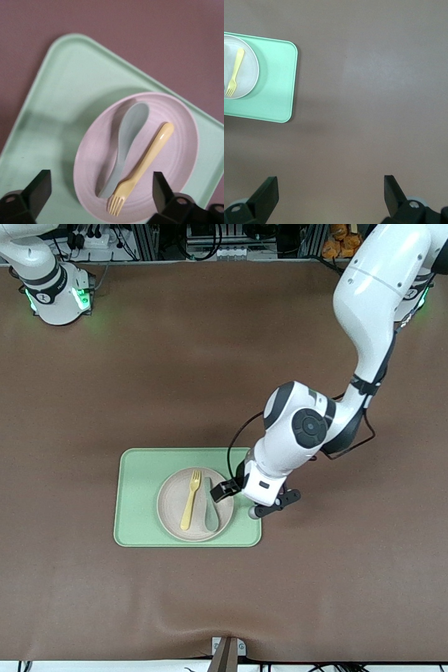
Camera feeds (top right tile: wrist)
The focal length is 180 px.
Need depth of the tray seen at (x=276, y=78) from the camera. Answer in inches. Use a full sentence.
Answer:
The tray seen at (x=276, y=78) appears at a camera distance of 23.6 inches.
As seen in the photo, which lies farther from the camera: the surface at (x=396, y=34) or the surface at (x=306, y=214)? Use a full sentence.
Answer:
Of the surface at (x=396, y=34) and the surface at (x=306, y=214), the camera is farther from the surface at (x=306, y=214).
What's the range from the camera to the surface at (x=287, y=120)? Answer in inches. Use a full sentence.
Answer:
By my estimate, the surface at (x=287, y=120) is 24.3 inches from the camera.
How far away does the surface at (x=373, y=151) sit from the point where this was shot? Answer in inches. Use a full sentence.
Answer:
The z-distance from the camera to the surface at (x=373, y=151) is 24.7 inches.
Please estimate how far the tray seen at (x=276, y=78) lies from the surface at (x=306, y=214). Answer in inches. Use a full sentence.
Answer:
The straight-line distance between the tray seen at (x=276, y=78) and the surface at (x=306, y=214) is 20.0 inches.
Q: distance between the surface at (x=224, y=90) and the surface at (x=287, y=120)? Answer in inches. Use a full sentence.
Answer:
The real-world distance between the surface at (x=224, y=90) and the surface at (x=287, y=120) is approximately 9.0 inches.
